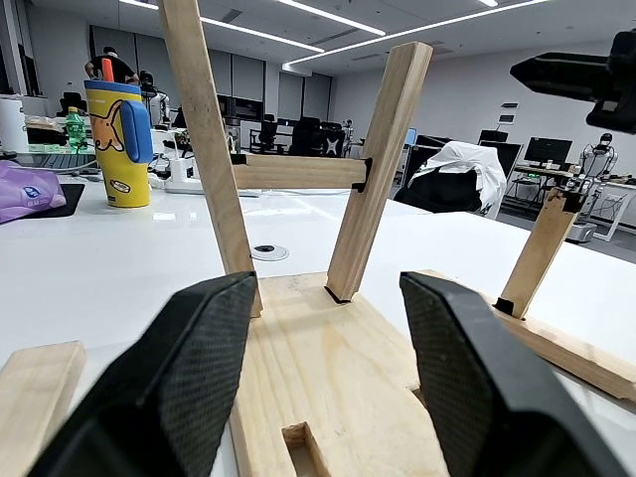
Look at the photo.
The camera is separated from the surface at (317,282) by 31 cm.
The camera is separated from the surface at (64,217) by 49 cm.
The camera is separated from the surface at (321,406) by 17 cm.
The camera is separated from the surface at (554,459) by 5 cm.
